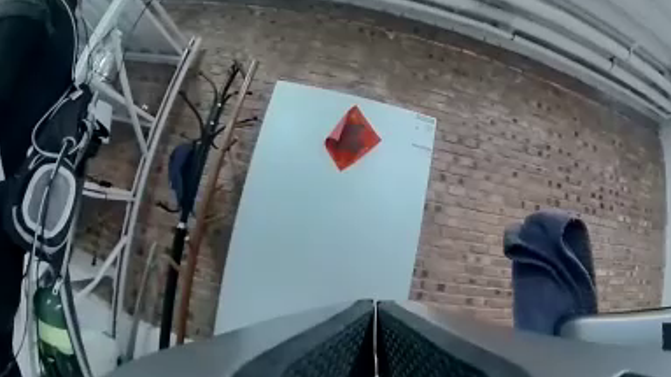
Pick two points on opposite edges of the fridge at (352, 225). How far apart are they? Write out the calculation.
Actual size: about 52.1 cm
Edge pixels: (238, 203), (419, 239)
Size in pixels = sqrt((419 - 238)^2 + (239 - 203)^2) = 185 px
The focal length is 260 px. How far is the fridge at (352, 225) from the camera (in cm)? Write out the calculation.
Distance from the camera = focal length * actual size / size in pixels = 260 * 52.1 / 185 = 73.2 cm
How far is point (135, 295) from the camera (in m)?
1.089
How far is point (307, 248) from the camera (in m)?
0.694
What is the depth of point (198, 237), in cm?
86.2
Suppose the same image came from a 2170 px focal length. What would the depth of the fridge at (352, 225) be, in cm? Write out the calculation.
Distance from the camera = focal length * actual size / size in pixels = 2170 * 52.1 / 185 = 611.1 cm
